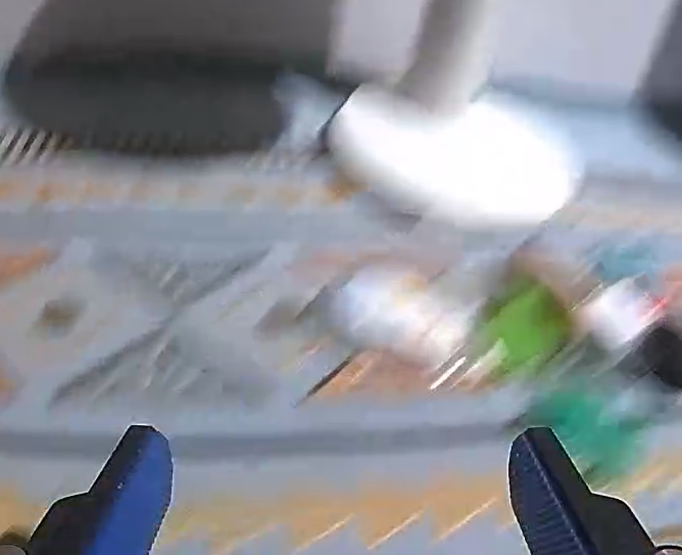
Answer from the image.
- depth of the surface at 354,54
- Estimated at 17.5 in.
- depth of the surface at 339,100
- Estimated at 17.0 in.
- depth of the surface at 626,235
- Estimated at 14.6 in.
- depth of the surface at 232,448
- Estimated at 8.7 in.
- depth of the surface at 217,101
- Estimated at 15.8 in.
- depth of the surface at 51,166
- Estimated at 12.9 in.
